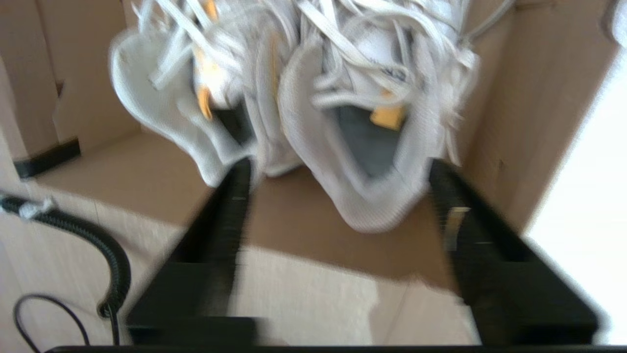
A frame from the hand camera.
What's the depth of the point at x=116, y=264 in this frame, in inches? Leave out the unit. 14
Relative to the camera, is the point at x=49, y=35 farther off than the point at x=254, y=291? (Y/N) N.
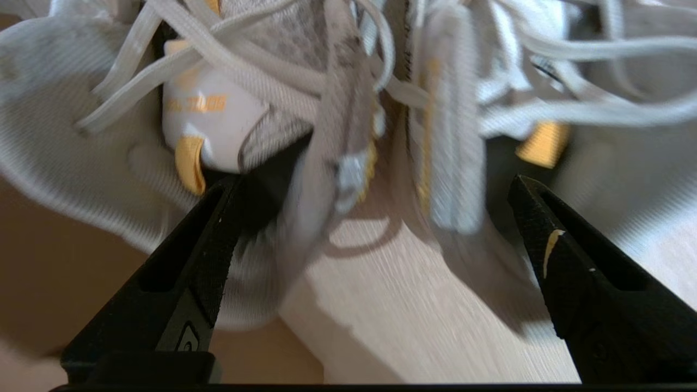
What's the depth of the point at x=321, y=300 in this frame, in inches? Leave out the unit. 10
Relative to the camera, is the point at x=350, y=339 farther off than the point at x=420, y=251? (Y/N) Y.
